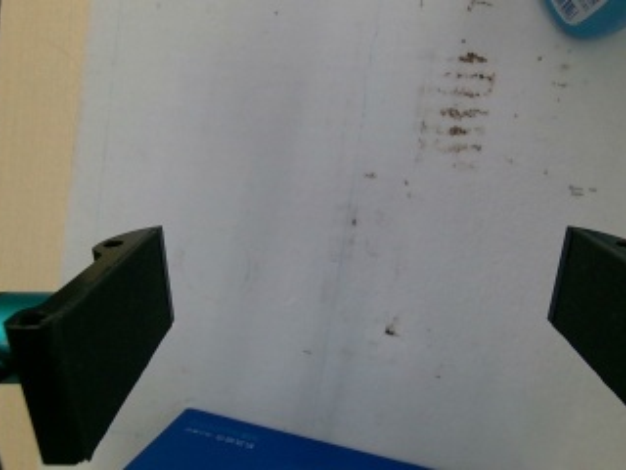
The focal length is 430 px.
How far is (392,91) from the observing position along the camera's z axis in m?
0.27

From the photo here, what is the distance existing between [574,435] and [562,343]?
6.0 cm

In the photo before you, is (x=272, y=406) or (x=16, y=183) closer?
(x=272, y=406)

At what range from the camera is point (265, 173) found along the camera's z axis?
0.940 feet

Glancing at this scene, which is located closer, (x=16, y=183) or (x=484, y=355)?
(x=484, y=355)

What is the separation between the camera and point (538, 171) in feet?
0.84

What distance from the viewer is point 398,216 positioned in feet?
0.90

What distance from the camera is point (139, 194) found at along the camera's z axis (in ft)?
1.00

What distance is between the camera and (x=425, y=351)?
277 millimetres

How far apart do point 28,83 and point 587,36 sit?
1.290 feet

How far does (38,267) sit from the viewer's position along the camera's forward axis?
13.38 inches

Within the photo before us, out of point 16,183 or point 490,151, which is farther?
point 16,183

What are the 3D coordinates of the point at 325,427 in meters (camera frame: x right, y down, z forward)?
(0.009, 0.133, 0.292)

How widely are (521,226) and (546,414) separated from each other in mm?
122

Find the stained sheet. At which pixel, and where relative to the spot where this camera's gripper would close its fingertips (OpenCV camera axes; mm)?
(368, 284), offset (25, 26, 166)

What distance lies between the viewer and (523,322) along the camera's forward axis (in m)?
0.27

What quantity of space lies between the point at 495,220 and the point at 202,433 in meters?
0.24

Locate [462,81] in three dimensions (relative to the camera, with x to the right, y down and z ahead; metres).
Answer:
(0.093, -0.096, 0.261)
